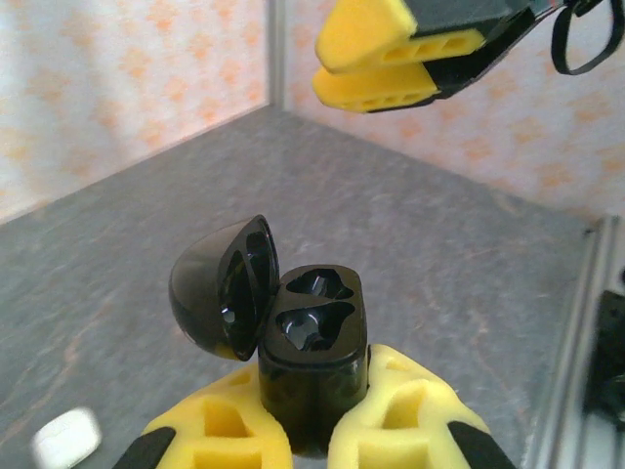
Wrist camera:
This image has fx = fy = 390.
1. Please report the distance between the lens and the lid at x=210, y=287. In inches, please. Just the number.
2.5
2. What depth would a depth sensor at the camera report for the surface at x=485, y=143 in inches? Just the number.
28.5
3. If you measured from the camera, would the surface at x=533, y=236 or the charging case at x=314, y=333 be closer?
charging case at x=314, y=333
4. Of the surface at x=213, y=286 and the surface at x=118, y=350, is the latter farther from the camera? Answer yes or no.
yes
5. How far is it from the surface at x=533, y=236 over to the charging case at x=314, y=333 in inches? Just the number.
24.8
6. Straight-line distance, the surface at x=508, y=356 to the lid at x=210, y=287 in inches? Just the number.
18.3
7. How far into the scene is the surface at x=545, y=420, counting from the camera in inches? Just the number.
15.1
